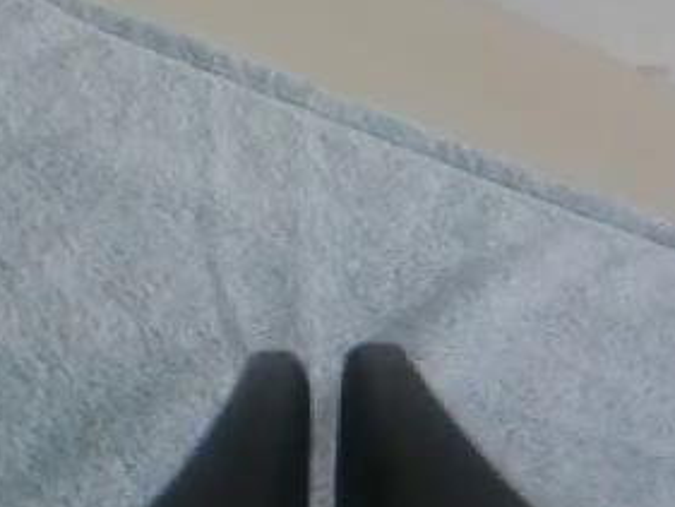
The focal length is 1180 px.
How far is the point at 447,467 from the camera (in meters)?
0.092

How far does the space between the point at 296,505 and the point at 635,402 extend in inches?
15.68

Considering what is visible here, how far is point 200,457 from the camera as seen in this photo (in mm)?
93

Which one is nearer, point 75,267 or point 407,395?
point 407,395

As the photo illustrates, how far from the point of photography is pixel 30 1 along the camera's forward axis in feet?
1.573

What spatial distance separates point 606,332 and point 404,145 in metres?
0.120

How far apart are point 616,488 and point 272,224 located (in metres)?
0.155

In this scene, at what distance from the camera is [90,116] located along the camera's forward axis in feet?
1.445

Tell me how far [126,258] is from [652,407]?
214mm

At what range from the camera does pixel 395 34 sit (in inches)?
24.08

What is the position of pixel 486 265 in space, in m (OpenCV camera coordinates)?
(0.061, 0.005, 0.490)

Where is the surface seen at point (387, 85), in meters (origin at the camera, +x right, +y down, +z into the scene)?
(0.025, -0.082, 0.569)

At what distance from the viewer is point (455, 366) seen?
0.432 metres

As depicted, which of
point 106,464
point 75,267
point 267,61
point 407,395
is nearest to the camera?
point 407,395

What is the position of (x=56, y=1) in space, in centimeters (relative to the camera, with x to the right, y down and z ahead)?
(-11.7, -10.5, 48.6)

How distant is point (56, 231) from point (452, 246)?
17.3cm

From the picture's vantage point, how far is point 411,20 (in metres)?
0.635

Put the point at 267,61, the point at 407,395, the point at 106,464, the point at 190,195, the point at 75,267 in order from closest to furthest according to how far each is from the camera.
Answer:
the point at 407,395, the point at 106,464, the point at 75,267, the point at 190,195, the point at 267,61

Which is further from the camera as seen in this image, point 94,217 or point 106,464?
point 94,217

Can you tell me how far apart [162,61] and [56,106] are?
0.227 ft

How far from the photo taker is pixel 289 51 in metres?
0.549

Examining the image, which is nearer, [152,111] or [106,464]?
[106,464]

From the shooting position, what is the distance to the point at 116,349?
1.191 ft
